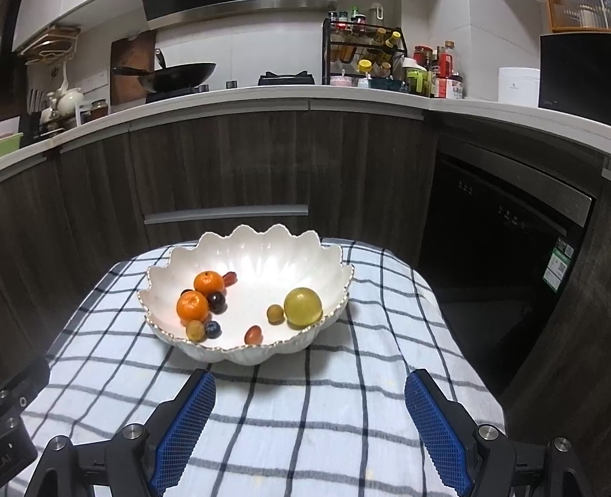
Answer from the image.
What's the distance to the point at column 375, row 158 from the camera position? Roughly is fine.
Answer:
87cm.
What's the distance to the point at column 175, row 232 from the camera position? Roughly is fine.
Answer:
96cm.
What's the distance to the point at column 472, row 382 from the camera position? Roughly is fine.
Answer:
26cm.
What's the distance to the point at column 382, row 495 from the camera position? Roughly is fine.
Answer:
17cm.
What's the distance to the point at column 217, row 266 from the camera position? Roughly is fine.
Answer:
46cm.
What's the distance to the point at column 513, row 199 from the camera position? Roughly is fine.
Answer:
48cm.
